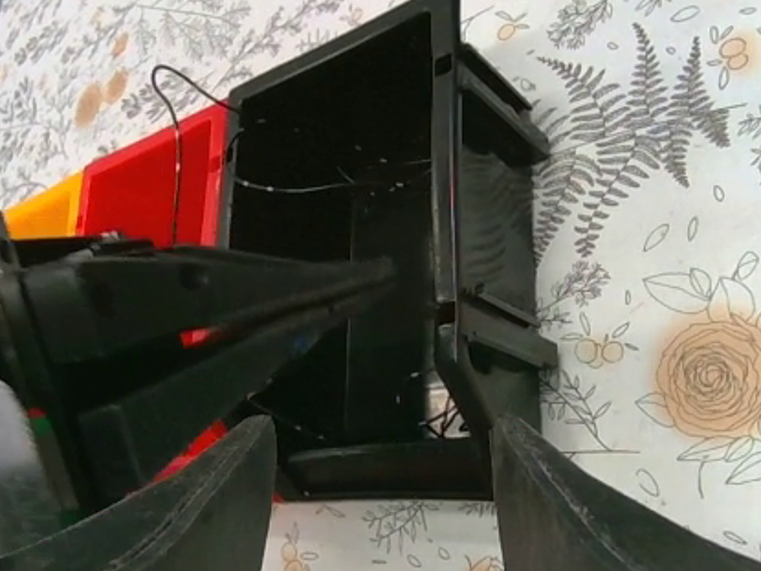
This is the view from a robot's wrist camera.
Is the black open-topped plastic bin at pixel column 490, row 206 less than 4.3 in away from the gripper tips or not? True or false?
false
